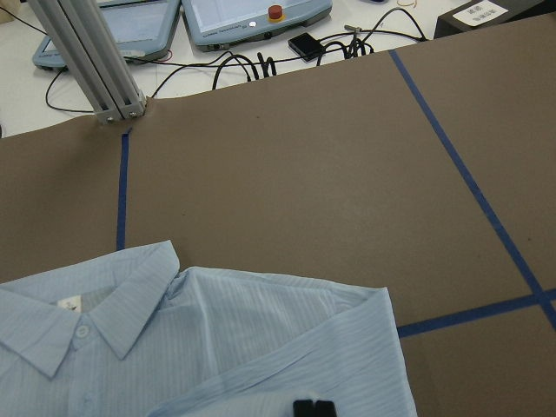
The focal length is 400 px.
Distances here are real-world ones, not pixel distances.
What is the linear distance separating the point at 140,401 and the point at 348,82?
0.467 metres

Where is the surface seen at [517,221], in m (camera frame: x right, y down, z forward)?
(0.246, 0.014, 0.414)

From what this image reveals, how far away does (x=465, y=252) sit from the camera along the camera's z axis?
0.400m

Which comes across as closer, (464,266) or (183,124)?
(464,266)

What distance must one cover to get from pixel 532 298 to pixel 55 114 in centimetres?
82.7

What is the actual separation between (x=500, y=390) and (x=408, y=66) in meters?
0.430

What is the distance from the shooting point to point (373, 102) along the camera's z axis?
1.775 feet

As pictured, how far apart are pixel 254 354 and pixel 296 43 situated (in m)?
0.636

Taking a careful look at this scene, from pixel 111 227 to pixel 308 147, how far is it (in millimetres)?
257

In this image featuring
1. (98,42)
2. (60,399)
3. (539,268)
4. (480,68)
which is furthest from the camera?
(480,68)

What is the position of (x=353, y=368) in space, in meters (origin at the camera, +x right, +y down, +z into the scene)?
(0.063, 0.137, 0.340)

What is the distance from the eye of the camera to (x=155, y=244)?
1.464ft

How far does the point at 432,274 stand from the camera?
0.391 metres

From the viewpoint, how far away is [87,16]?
0.454 meters

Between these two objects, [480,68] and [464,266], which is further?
[480,68]

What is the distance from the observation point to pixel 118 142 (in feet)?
1.810

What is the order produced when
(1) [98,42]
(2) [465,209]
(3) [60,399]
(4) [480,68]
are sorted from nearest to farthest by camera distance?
(3) [60,399] < (2) [465,209] < (1) [98,42] < (4) [480,68]

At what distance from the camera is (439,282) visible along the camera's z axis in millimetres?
386

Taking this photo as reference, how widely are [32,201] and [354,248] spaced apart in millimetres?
406

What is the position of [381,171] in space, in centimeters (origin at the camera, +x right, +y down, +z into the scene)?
(12.1, -4.2, 47.1)

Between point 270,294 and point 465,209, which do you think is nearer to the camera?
point 270,294

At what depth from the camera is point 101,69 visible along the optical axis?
50.7cm

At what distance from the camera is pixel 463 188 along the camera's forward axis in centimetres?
44.5
